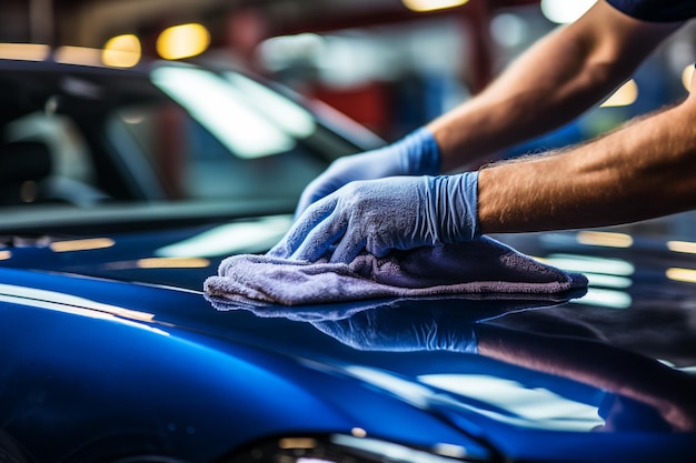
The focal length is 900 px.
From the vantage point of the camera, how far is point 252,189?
2.07 m

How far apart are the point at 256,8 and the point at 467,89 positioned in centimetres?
276

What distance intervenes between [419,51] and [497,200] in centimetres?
746

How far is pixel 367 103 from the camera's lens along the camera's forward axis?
8.71 metres

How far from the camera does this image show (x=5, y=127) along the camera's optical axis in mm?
2146

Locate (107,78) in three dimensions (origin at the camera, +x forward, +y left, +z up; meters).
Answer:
(2.16, 0.58, 0.37)

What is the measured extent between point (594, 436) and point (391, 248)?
461 mm

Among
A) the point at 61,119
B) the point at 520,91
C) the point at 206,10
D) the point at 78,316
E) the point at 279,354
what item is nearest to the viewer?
the point at 279,354

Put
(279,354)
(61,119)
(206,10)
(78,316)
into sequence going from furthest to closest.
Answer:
(206,10), (61,119), (78,316), (279,354)

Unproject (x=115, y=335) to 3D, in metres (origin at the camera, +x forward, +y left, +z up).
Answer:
(1.00, 0.26, -0.12)

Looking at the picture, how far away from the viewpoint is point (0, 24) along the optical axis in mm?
10281

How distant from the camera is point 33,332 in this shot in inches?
42.8

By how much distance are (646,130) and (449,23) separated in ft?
21.6

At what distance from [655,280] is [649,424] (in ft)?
1.73

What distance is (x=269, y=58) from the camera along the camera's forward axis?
9250 mm

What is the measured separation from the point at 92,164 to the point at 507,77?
3.86ft

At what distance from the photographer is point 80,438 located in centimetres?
97

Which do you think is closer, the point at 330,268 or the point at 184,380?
the point at 184,380

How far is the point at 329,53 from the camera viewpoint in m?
9.16

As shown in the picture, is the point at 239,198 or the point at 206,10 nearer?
the point at 239,198

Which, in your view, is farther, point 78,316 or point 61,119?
point 61,119

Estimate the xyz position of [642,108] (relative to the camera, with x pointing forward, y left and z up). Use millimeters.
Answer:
(7027, -2300, 965)

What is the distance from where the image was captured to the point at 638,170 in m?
1.10
